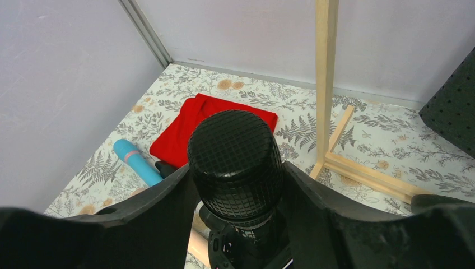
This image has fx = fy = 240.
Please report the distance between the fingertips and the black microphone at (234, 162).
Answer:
4.0 centimeters
